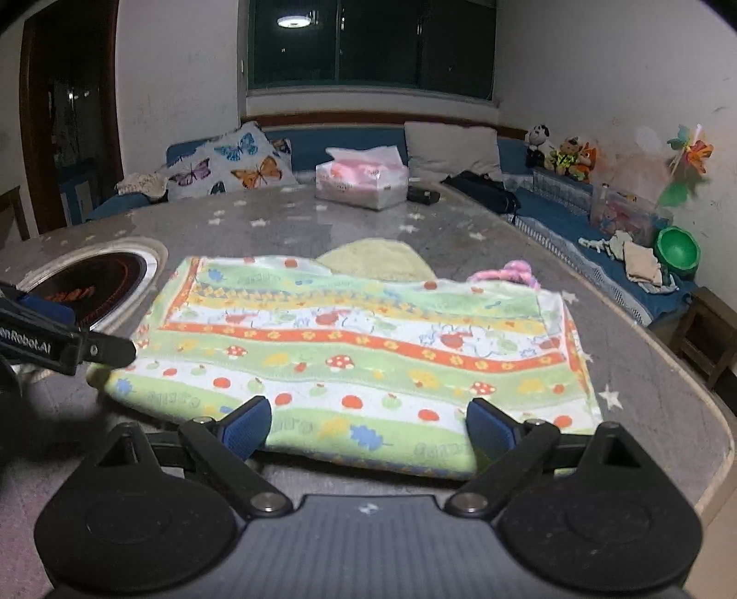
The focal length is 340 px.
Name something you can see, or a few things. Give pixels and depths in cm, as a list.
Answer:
- cushioned bench [576,217]: 159.2 cm
- counter [322,221]: 43.8 cm
- small mat [372,257]: 29.4 cm
- folded cloth [359,354]: 18.5 cm
- tissue pack [364,182]: 46.5 cm

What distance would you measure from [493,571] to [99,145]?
456.5cm

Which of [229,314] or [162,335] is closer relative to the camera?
[162,335]

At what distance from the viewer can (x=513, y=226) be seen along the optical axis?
44.9 centimetres

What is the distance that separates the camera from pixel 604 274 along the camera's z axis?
3.525 feet

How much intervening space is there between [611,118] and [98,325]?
2.374 meters

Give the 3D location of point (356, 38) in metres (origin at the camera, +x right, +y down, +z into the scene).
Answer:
(-0.094, -2.219, 2.045)

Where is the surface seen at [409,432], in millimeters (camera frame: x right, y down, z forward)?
(18, 51, 145)

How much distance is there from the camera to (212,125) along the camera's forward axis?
1653 mm

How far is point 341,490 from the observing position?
144mm

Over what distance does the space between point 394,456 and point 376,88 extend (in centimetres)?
274.0

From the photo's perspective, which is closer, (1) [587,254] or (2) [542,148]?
(1) [587,254]

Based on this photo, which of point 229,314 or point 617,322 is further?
point 617,322

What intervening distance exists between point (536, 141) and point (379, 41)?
147.8 centimetres

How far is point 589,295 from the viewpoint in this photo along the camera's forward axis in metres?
0.300

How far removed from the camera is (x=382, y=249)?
0.984 feet

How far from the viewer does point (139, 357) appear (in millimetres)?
180

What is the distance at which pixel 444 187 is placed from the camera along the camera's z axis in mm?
628
